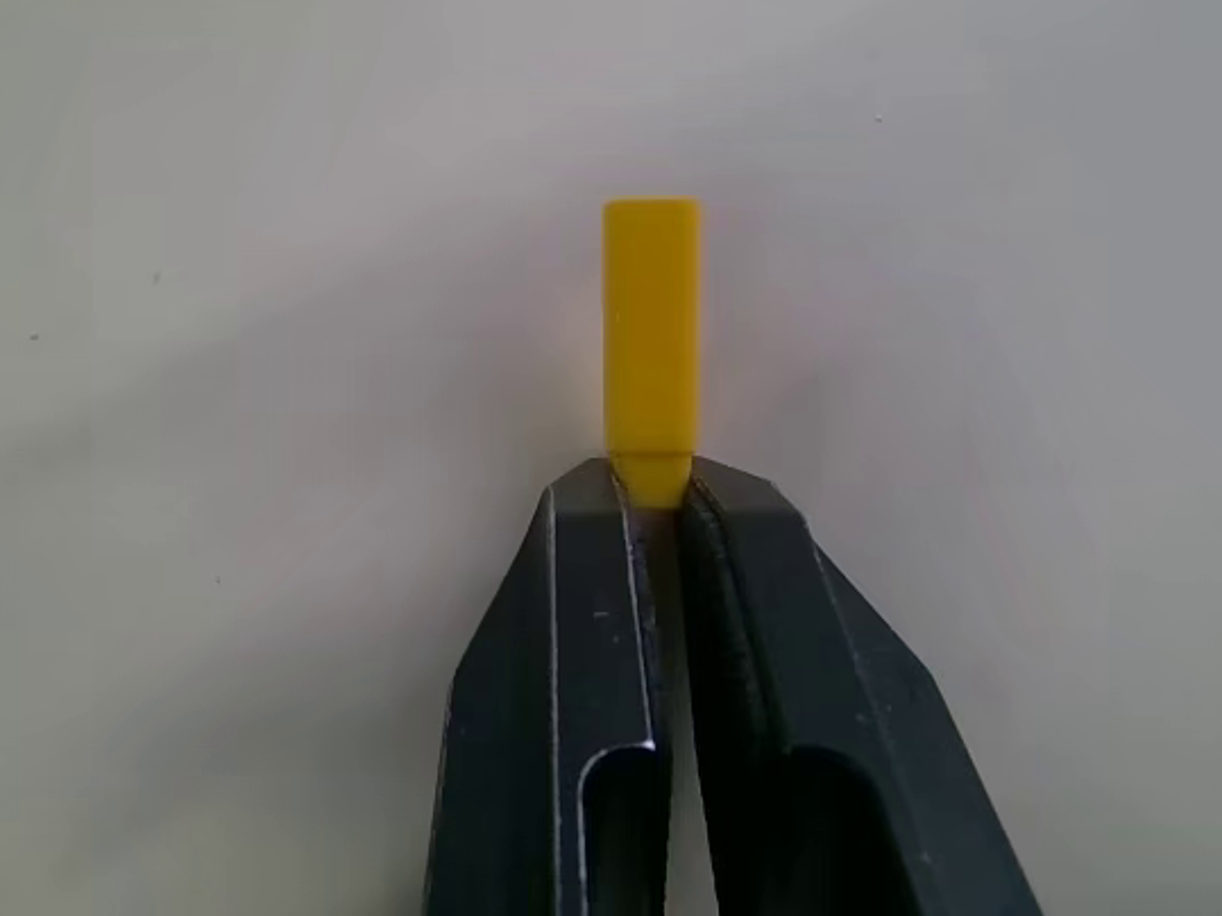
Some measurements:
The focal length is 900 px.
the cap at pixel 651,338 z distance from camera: 9.0 cm
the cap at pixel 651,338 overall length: 3.1 cm
